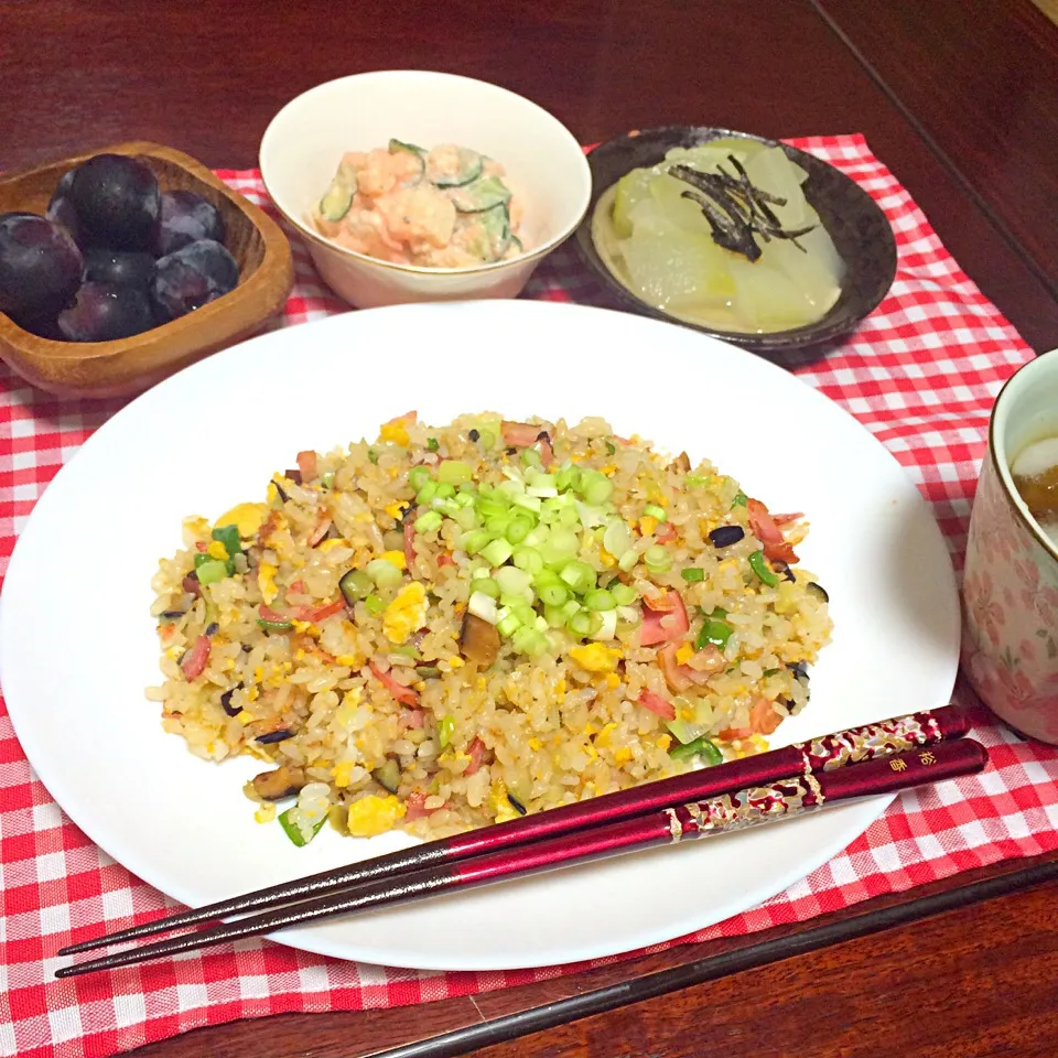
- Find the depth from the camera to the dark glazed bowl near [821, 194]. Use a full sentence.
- The range from the camera to the dark glazed bowl near [821, 194] is 56.2 cm.
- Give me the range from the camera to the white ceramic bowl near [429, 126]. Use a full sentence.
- In camera coordinates, the white ceramic bowl near [429, 126] has a depth of 54.8 cm.
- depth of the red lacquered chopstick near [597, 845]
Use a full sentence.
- The red lacquered chopstick near [597, 845] has a depth from the camera of 38.1 cm.
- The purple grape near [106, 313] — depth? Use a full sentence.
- The purple grape near [106, 313] lies at roughly 46.5 cm from the camera.
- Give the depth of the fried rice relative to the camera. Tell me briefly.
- The fried rice sits 42.0 cm from the camera.
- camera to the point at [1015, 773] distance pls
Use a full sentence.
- The distance from the camera to the point at [1015, 773] comes out to 43.1 cm.
